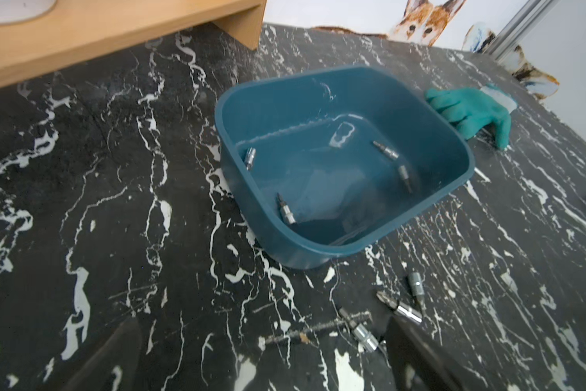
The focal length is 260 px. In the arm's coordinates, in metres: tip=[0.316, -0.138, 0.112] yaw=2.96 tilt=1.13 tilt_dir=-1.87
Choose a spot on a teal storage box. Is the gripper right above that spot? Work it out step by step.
Teal storage box: pixel (310, 119)
Going straight down, the gripper lands at: (227, 359)
Error right in the image ~ 0.079 m
Error up in the image ~ 0.233 m
Image right, in the arm's axes = (cos(yaw), sin(yaw)) = (cos(2.96), sin(2.96)) = (-0.984, 0.181)
Image up, in the arm's axes = (-sin(yaw), cos(yaw)) = (-0.181, -0.984)
Move = error right * image right + error up * image up = 0.079 * (-0.984, 0.181) + 0.233 * (-0.181, -0.984) = (-0.120, -0.215) m
Goal = tip + move = (0.316, -0.138) + (-0.120, -0.215) = (0.196, -0.353) m
Length of the move = sqrt((-0.120)**2 + (-0.215)**2) = 0.246 m
Lined up (within 0.02 m)? 0.246 >= 0.02, so no
